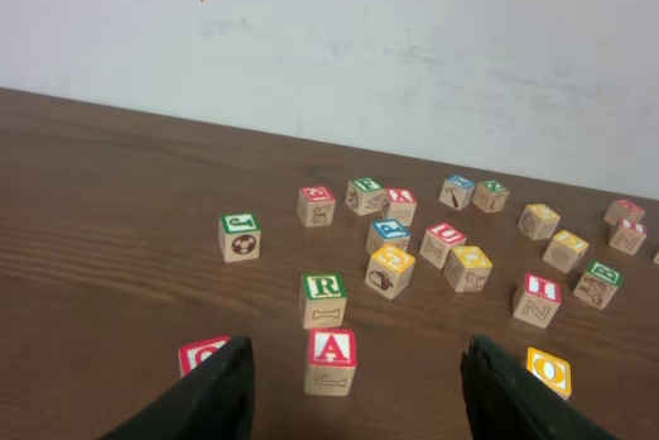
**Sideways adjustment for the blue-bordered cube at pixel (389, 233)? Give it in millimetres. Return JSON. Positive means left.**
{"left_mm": -31}

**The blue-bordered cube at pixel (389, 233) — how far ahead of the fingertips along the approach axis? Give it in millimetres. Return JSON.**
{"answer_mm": 266}

